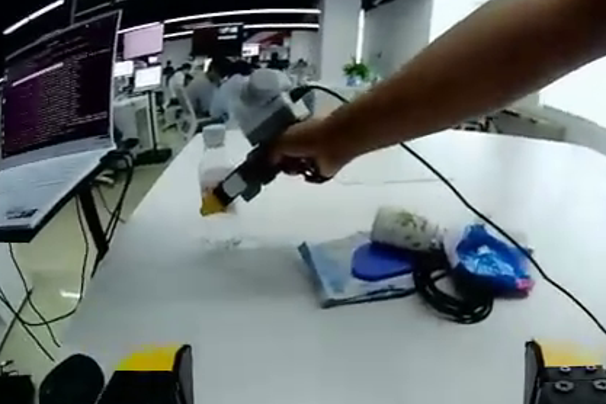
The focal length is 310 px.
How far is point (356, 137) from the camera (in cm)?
29.9
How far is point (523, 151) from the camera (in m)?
1.135
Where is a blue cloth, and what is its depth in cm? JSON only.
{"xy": [339, 273], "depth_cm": 38.4}
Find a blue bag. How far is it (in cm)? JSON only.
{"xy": [490, 260], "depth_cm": 37.7}
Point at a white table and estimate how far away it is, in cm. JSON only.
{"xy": [288, 368], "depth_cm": 26.4}
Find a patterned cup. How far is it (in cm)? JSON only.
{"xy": [406, 228], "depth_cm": 40.1}
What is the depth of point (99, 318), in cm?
27.1
